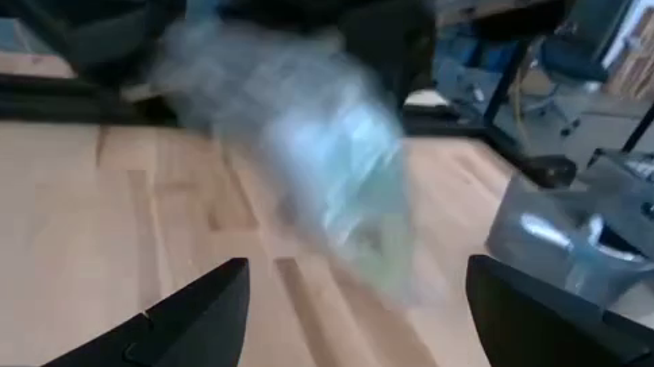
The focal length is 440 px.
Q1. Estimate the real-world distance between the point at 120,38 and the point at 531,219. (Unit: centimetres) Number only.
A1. 36.2

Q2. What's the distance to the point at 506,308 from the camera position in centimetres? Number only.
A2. 8.7

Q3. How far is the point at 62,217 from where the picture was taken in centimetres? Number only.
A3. 34.3

